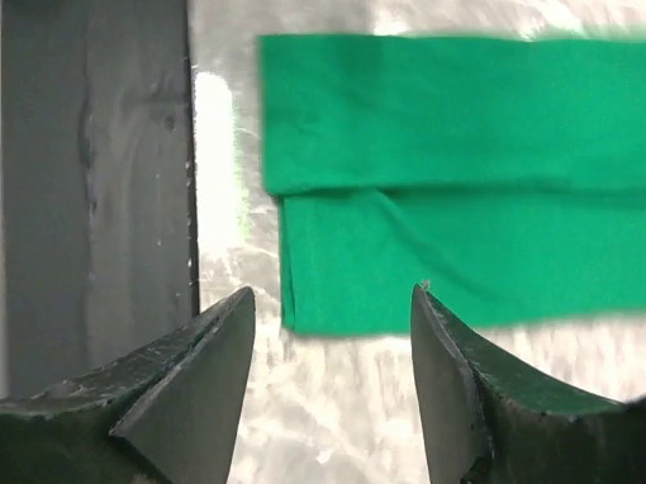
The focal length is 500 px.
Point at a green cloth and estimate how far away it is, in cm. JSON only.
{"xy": [550, 178], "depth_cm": 32.8}
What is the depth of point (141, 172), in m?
0.32
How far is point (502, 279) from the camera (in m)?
0.32
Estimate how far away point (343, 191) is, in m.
0.32
